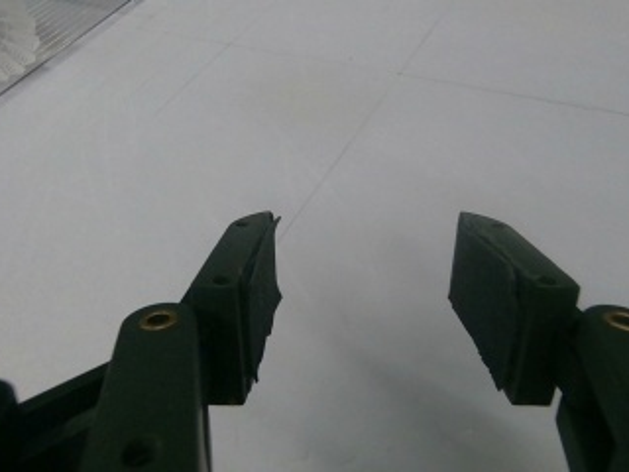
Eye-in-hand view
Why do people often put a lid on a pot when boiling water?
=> The lid traps heat, so the water boils faster and uses less energy.
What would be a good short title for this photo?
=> Open Gripper, Nothing in Hand
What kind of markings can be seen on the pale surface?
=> Thin, faint straight lines
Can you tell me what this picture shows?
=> Two dark gripper fingers are spread open over a pale surface, with part of a clear, ridged object in the upper left corner.
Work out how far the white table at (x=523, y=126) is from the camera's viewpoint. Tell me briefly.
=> The range from the camera to the white table at (x=523, y=126) is 7.4 in.
